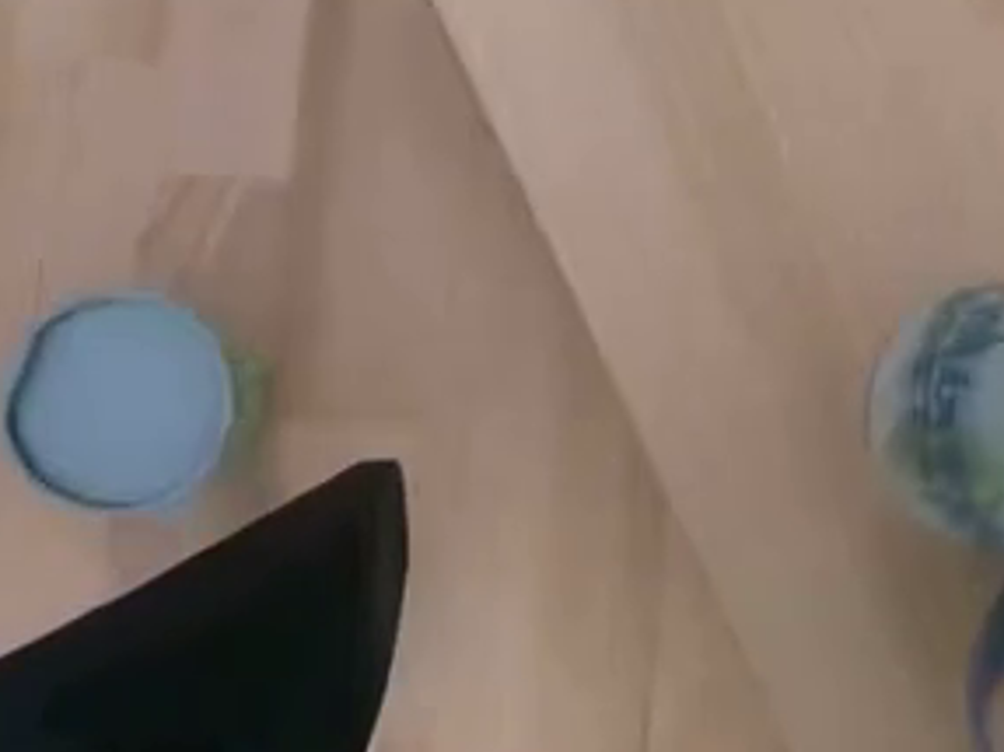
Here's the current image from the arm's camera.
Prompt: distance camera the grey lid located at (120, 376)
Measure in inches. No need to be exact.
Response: approximately 13 in

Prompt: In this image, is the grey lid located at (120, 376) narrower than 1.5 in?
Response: no

